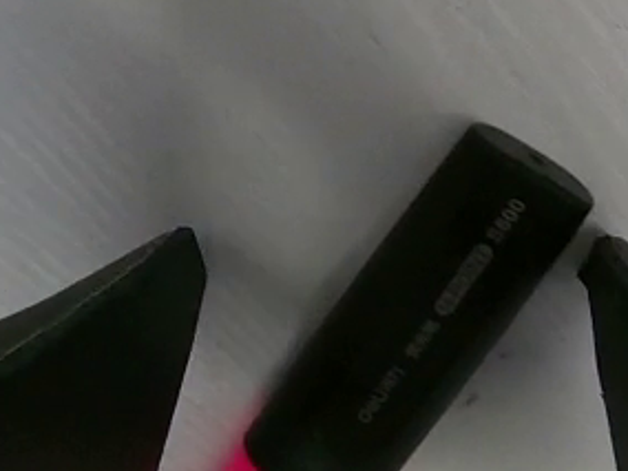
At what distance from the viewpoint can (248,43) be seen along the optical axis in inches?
5.32

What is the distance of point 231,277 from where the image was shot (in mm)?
157

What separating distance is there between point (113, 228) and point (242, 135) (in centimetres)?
3.0

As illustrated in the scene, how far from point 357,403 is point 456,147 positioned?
0.047 meters

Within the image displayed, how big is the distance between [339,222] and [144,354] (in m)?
0.039

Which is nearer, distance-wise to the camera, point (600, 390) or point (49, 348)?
point (49, 348)

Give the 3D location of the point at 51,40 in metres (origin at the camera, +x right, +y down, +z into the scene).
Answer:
(-0.041, -0.031, 0.140)

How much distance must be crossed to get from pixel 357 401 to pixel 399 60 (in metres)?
0.057

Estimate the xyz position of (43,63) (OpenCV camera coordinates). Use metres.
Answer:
(-0.043, -0.028, 0.142)

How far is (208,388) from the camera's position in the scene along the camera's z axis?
0.170m

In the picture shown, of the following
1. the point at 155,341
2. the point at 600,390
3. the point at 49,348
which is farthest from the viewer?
the point at 600,390

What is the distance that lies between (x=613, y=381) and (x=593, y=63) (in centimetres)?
5.1

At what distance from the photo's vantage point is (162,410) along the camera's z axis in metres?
0.140

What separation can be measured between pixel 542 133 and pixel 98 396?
7.5cm

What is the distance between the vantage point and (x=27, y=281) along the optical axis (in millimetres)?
164

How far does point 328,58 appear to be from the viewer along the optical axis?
134 millimetres

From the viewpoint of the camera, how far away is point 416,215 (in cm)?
13.7

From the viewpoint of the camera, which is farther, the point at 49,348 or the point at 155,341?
the point at 155,341

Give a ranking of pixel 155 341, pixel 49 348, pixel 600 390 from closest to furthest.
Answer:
pixel 49 348, pixel 155 341, pixel 600 390

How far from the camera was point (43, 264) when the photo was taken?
162mm

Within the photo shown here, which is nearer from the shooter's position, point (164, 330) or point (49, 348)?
point (49, 348)

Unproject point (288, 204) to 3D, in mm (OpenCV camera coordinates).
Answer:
(-4, -5, 148)

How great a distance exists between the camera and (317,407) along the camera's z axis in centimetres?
15.1
